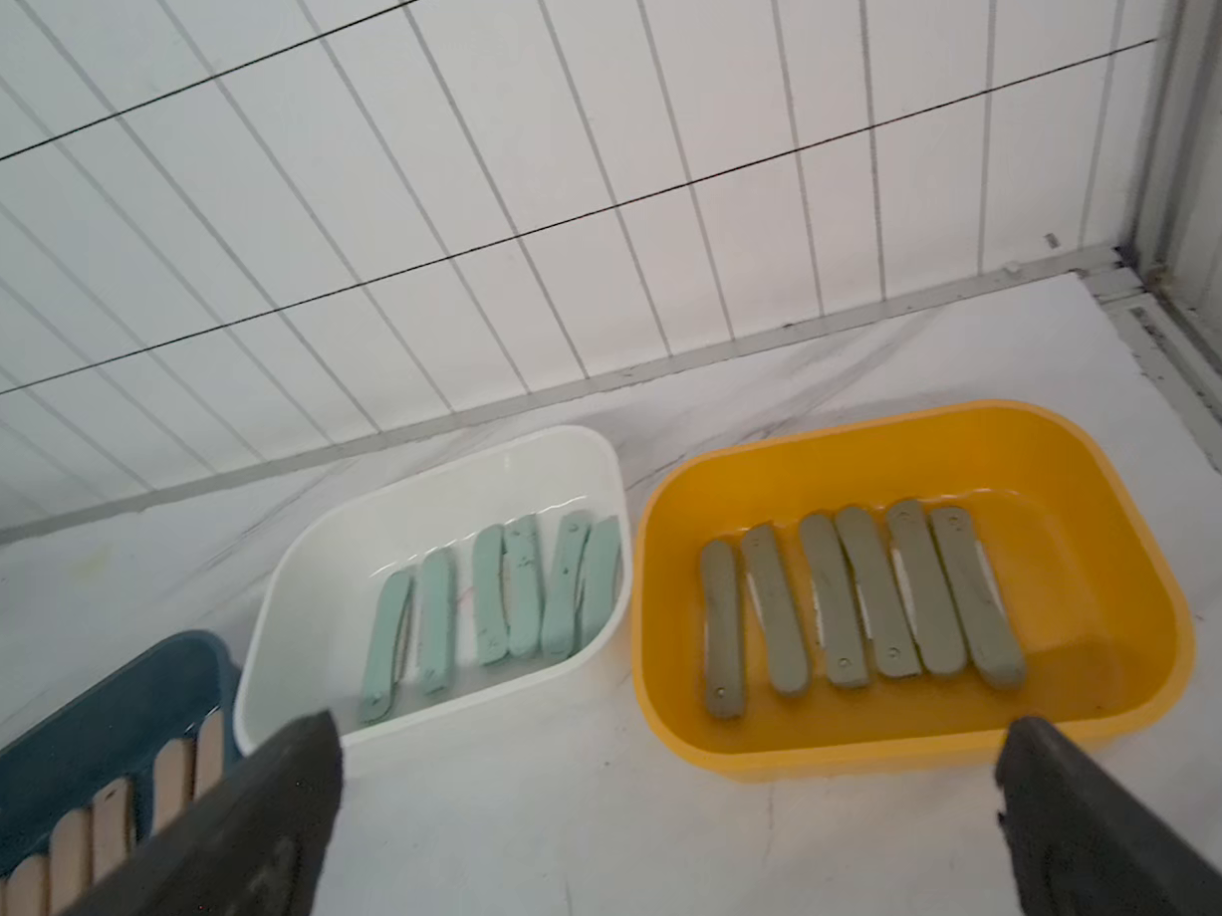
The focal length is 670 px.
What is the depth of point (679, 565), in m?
0.406
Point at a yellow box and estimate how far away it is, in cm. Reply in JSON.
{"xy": [1003, 460], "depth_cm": 38.3}
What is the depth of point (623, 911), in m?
0.320
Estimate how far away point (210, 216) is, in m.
0.493
